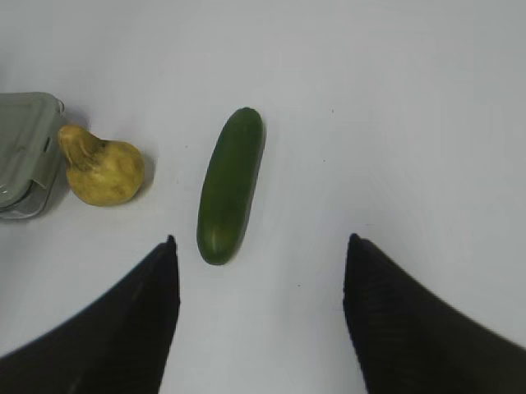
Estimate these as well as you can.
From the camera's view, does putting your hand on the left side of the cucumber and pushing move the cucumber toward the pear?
No
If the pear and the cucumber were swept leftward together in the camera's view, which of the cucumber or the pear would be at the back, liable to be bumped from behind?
The cucumber
